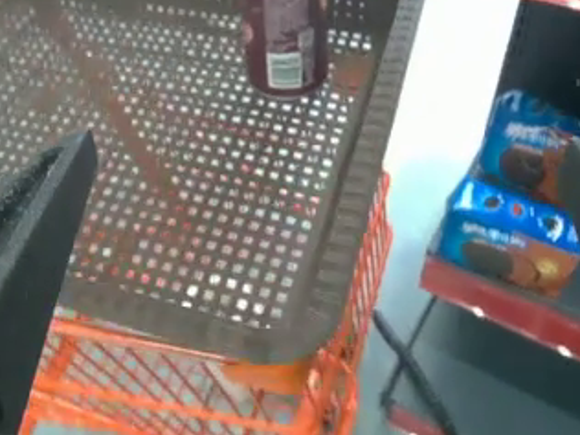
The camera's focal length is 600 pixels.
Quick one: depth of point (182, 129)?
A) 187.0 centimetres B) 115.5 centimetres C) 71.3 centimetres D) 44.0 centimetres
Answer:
D) 44.0 centimetres
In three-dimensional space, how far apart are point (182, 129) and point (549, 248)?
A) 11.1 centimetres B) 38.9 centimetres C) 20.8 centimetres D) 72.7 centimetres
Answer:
B) 38.9 centimetres
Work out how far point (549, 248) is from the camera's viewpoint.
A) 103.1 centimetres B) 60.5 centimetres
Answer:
B) 60.5 centimetres
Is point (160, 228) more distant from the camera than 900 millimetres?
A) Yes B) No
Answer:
B) No
